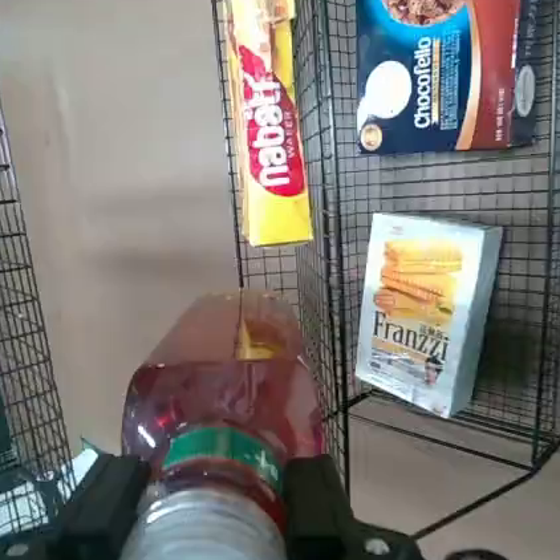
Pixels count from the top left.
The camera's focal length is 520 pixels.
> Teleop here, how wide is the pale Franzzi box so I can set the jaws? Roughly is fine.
10 cm
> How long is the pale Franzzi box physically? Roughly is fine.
16 cm
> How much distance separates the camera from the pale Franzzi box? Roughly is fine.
41 cm
